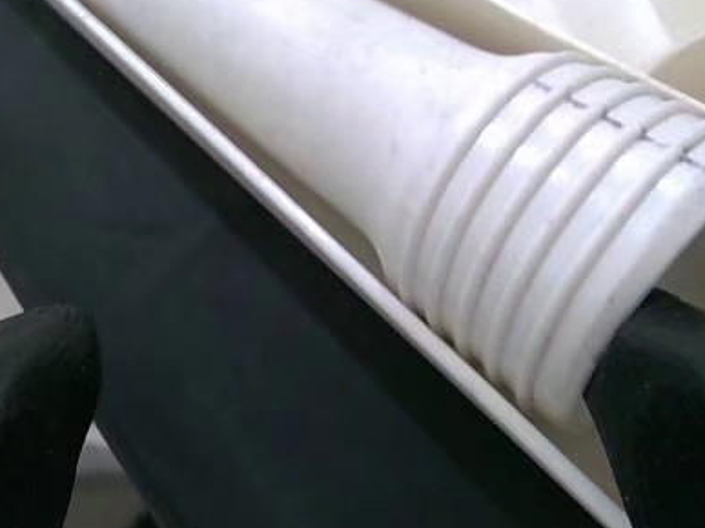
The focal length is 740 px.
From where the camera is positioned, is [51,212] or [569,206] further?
[51,212]

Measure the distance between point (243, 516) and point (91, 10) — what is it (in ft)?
0.370

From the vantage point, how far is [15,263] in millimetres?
191

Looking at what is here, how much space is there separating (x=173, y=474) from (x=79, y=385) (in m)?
0.072

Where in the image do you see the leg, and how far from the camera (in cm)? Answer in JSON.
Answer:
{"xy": [582, 259], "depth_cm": 8.2}

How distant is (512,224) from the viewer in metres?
0.088

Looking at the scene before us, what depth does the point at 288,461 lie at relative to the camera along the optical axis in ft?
0.482

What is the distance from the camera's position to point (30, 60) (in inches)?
8.59

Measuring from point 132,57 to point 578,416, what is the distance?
109 mm

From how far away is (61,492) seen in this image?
0.268 ft

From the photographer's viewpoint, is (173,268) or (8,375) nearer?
(8,375)

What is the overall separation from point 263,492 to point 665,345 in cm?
9.1

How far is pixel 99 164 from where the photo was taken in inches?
7.60

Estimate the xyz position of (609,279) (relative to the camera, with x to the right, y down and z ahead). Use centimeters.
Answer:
(2.7, 0.2, 8.1)

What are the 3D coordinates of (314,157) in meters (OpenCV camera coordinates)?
(-0.006, -0.016, 0.114)

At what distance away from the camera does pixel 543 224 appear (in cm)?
8.5

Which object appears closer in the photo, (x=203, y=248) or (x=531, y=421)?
(x=531, y=421)

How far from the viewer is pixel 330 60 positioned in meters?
0.111
